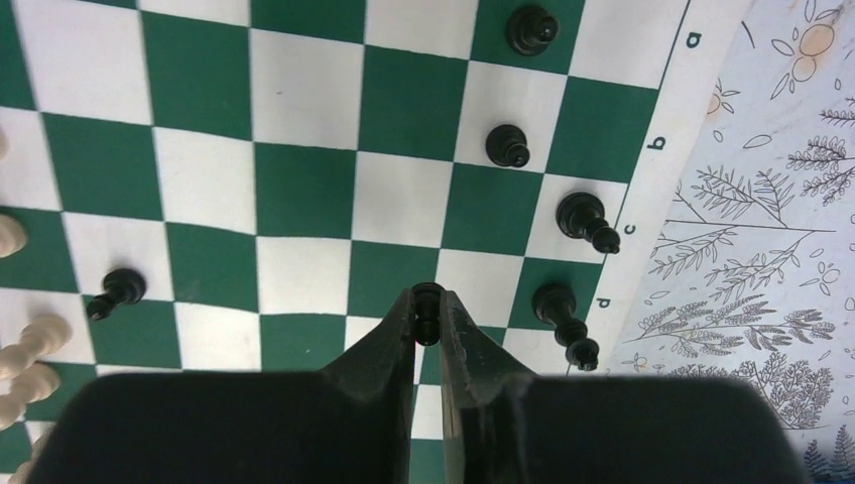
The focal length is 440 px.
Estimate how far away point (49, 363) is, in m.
0.193
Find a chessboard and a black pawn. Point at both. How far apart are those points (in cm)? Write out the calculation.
Chessboard: at (241, 136), depth ≈ 15.7 cm
Black pawn: at (123, 284), depth ≈ 17.2 cm
Gap across the image ≈ 7.7 cm
Depth gap = 17.2 - 15.7 = 1.5 cm
Distance = √(gap across the image² + depth gap²) = √(7.7² + 1.5²) = 7.8 cm
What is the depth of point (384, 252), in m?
0.182
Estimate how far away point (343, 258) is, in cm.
18.2
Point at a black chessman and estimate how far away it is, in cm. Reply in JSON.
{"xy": [554, 301], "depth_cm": 18.9}
